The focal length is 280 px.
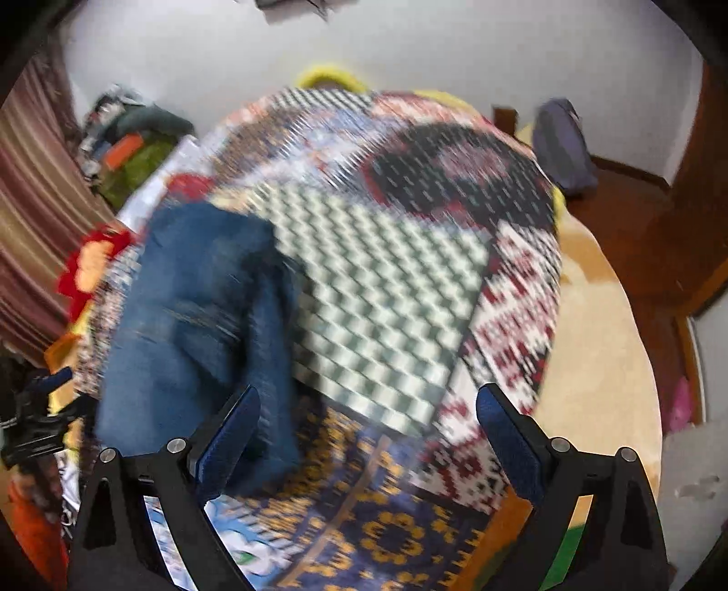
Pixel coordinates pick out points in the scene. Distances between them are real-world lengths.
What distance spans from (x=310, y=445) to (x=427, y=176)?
0.310 meters

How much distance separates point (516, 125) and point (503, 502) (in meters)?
0.800

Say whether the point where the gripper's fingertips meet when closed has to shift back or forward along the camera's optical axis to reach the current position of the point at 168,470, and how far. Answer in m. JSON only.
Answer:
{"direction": "back", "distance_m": 0.077}

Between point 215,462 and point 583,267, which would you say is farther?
point 583,267

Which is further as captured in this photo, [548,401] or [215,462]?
[548,401]

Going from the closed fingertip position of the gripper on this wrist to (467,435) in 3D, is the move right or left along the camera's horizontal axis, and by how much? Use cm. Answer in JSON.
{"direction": "right", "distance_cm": 6.9}

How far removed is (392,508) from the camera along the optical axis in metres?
0.158

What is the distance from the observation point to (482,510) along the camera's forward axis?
13.9cm

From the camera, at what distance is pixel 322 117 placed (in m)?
0.450

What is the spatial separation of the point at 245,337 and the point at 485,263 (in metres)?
0.205

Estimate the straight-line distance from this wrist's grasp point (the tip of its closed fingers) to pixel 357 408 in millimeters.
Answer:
82

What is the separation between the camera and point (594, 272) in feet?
0.663

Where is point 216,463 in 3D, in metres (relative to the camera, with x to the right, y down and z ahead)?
(-0.047, 0.049, 0.067)

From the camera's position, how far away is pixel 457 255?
0.809ft

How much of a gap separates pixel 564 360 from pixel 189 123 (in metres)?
1.886

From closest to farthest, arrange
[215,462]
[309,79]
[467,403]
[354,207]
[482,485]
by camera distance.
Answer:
[215,462] → [482,485] → [467,403] → [354,207] → [309,79]

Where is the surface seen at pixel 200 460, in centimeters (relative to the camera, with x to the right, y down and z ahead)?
(-4.8, 4.4, 6.1)

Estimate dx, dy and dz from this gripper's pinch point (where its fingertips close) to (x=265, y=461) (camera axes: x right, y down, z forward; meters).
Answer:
(-0.066, 0.063, 0.021)

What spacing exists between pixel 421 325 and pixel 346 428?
0.100 meters

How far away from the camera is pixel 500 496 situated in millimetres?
140

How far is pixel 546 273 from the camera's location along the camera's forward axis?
0.696 feet

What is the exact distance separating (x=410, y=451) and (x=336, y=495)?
6.4 centimetres

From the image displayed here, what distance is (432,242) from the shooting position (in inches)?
10.24

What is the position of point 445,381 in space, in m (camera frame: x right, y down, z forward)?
(0.057, 0.055, 0.194)

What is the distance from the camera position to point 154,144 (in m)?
1.042

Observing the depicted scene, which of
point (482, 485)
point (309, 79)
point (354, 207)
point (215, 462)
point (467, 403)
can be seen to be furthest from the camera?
point (309, 79)

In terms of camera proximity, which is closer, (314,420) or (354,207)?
(314,420)
